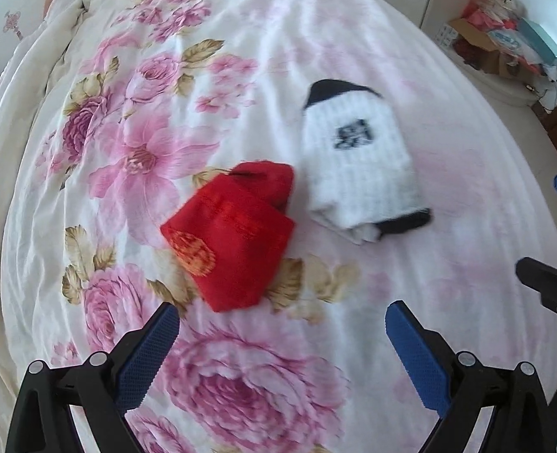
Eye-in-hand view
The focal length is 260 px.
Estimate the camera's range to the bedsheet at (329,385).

about 14.1 cm

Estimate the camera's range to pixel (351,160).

about 14.2 cm

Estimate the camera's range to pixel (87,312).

about 16.4 cm

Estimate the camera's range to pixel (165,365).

about 14.9 cm

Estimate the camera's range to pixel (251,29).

about 23.1 cm

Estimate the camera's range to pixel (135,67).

about 23.8 cm

